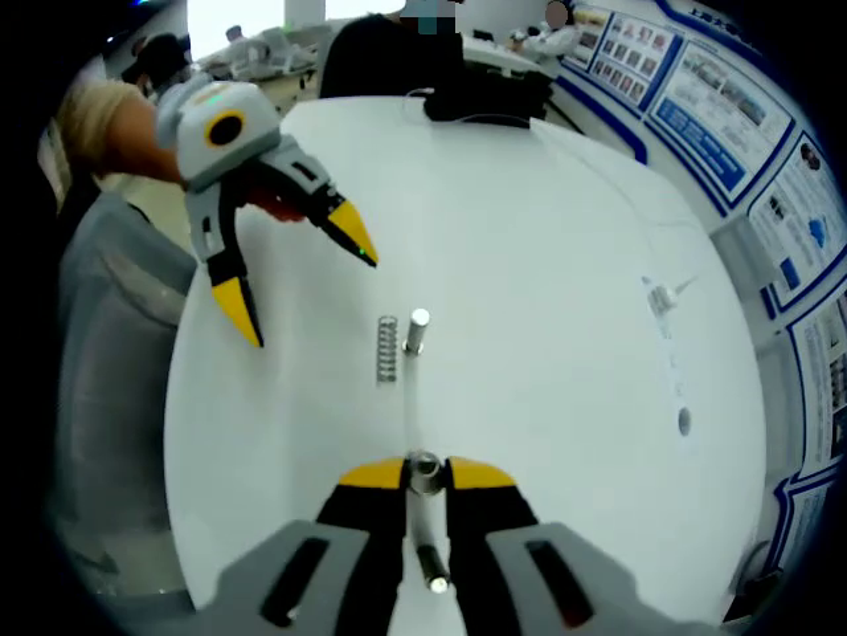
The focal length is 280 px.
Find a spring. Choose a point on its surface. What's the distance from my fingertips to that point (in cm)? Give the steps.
Where the fingertips would meet: pixel (436, 454), depth: about 12.5 cm
Spring: pixel (387, 327), depth: about 22.9 cm
Forward = object depth - fingertip depth = 22.9 - 12.5 = 10.4 cm
Right of the fingertips: about -3.8 cm
Down from the fingertips: about -6.1 cm
Distance = sqrt(forward^2 + right^2 + down^2) = sqrt(10.4^2 + (-3.8)^2 + (-6.1)^2) = 12.6 cm
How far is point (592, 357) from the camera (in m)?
0.25
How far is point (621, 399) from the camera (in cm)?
23.6
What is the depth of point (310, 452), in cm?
18.3
